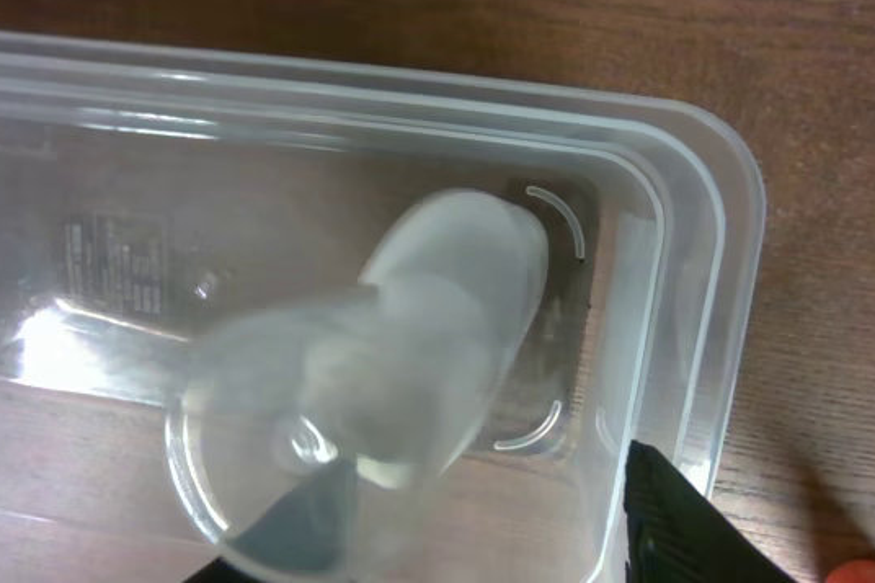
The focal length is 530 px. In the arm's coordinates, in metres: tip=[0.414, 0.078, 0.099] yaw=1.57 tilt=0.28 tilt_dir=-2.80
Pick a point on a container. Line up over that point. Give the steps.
Container: pixel (186, 182)
Where the gripper would land: (498, 338)
Gap right in the image ≈ -0.120 m
Gap up in the image ≈ 0.057 m
Image right, in the arm's axes = (cos(yaw), sin(yaw)) = (cos(1.57), sin(1.57)) = (0.001, 1.000)
Image up, in the arm's axes = (-sin(yaw), cos(yaw)) = (-1.000, 0.001)
Move = gap right × image right + gap up × image up = -0.120 × (0.001, 1.000) + 0.057 × (-1.000, 0.001) = (-0.057, -0.120) m
New position = tip + move = (0.414, 0.078) + (-0.057, -0.120) = (0.357, -0.042) m
Distance to move = √((-0.057)² + (-0.120)²) = 0.133 m
Lined up already (within 0.02 m)? 0.133 ≥ 0.02, so no
